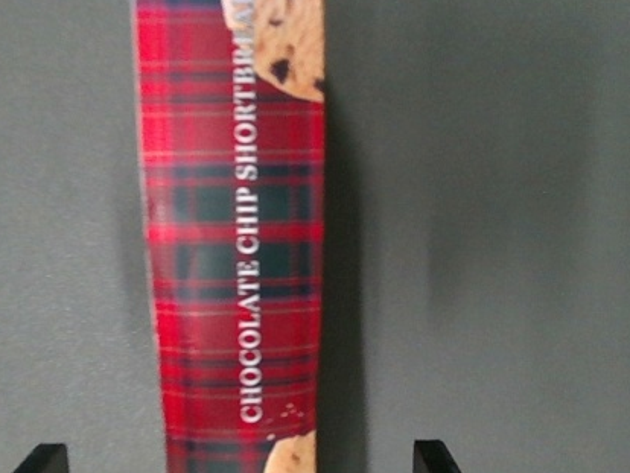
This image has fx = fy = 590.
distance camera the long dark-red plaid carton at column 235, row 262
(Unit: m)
0.124 m
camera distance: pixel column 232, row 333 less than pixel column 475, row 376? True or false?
true
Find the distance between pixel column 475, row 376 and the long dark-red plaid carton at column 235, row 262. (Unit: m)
0.140 m
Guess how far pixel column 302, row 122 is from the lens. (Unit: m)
0.124 m
